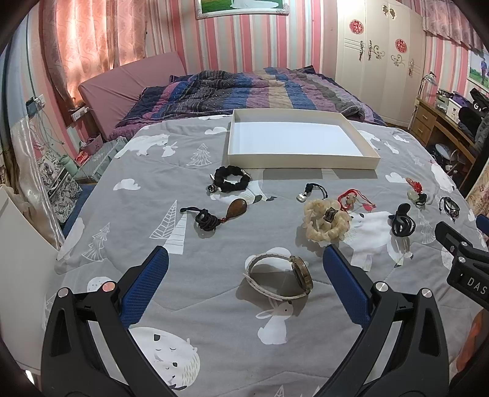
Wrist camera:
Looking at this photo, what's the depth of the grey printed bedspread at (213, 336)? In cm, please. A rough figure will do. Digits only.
16
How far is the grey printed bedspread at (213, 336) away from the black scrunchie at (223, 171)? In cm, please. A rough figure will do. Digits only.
26
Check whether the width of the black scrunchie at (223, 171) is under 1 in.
No
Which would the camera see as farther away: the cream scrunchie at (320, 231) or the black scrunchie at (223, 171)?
black scrunchie
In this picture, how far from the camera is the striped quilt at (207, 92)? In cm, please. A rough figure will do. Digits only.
149
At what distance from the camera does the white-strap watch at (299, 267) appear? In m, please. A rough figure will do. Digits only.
0.19
